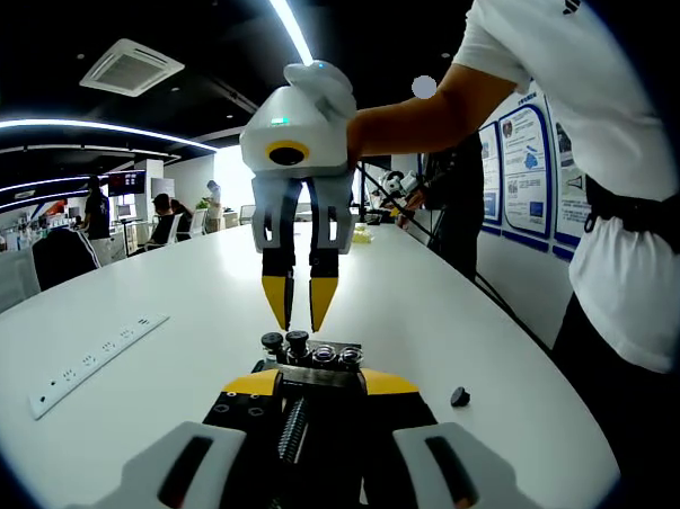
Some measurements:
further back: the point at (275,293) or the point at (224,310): point at (224,310)
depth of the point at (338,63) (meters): 2.6
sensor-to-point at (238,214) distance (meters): 5.1
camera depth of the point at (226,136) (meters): 4.8
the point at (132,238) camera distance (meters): 3.9
